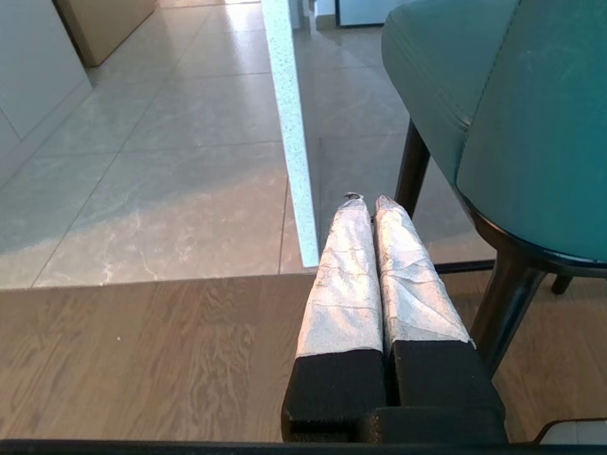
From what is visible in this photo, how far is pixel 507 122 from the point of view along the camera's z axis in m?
0.217

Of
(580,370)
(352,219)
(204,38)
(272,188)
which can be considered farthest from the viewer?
(204,38)

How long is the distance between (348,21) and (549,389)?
2.063 m

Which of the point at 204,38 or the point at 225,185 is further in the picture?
the point at 204,38

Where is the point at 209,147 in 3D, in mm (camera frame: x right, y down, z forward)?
(-324, -280, 1470)

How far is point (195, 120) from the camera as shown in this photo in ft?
5.322

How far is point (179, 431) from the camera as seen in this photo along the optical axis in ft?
2.465

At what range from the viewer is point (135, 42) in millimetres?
2373

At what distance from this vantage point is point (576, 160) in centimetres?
20.6

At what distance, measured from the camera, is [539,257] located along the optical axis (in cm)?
25.7

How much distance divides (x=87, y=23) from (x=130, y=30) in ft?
1.453

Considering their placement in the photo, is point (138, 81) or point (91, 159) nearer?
point (91, 159)

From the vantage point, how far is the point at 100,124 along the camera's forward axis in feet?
5.502

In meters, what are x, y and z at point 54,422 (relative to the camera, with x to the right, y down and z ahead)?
(-0.465, 0.367, 0.795)

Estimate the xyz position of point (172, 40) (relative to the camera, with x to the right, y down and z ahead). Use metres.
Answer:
(-0.715, -1.037, 2.332)

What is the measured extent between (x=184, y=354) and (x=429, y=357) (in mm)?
868

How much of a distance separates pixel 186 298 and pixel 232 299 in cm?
11.0

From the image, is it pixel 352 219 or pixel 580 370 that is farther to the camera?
pixel 580 370

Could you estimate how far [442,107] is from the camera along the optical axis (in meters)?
0.305

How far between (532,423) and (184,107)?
5.216 feet

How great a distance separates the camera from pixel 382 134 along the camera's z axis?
4.647 feet

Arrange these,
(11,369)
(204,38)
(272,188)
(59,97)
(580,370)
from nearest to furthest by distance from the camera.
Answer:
(580,370)
(11,369)
(272,188)
(59,97)
(204,38)

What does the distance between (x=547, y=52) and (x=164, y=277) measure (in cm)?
98.0
